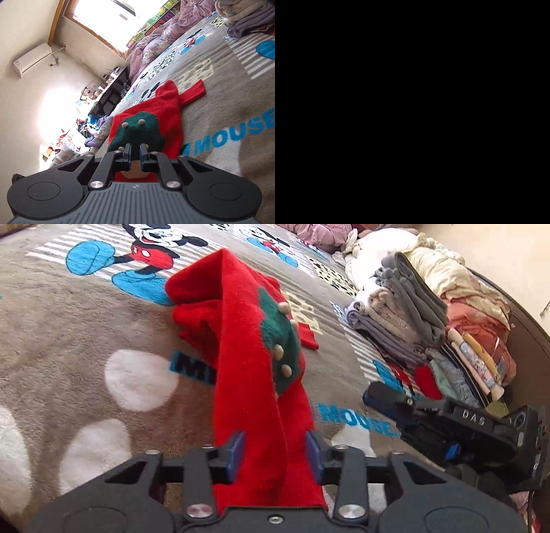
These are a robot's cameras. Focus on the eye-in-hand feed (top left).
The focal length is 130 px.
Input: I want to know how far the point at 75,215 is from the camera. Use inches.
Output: Approx. 1.4 in.
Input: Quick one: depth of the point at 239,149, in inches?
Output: Approx. 5.0 in.
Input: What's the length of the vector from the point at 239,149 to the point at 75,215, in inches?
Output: Approx. 7.3 in.
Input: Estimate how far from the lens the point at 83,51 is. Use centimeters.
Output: Approx. 218.1 cm.
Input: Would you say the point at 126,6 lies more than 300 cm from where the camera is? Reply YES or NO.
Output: NO.
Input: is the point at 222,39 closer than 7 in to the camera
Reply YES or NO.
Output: NO.
